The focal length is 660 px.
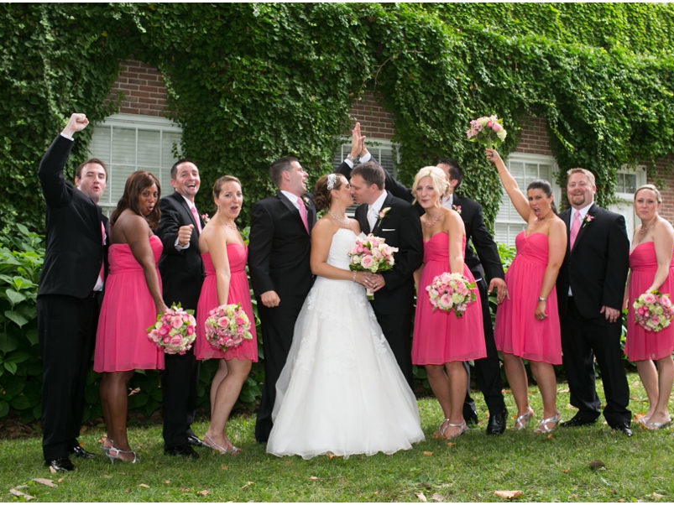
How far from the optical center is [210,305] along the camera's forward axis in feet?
16.7

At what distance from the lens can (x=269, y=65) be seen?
10016 mm

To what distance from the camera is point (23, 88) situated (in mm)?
8784

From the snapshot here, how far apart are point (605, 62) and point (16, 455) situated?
41.4 feet

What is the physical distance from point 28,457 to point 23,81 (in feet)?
18.6

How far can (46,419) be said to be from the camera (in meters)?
4.53

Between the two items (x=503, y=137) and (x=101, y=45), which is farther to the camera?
(x=101, y=45)

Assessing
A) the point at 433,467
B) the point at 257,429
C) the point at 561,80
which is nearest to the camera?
the point at 433,467

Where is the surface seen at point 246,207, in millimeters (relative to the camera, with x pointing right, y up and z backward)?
(-1338, 664, -9835)

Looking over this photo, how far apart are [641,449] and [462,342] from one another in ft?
4.89

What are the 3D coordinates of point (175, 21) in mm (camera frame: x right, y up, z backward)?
(-2335, 3336, -9621)

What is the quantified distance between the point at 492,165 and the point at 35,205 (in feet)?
24.9

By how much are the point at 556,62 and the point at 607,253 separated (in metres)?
8.45

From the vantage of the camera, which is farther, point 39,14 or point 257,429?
point 39,14

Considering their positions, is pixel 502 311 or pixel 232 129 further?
pixel 232 129

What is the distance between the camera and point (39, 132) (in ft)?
29.2

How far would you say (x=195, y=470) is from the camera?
4.51m

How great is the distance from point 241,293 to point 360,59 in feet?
22.4

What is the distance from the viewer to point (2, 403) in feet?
18.7

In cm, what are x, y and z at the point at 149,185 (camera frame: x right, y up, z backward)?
(-134, 48, -479)

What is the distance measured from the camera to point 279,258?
531 cm

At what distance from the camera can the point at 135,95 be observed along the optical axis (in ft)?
32.6

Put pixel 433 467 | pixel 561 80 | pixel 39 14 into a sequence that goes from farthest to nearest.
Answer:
pixel 561 80, pixel 39 14, pixel 433 467
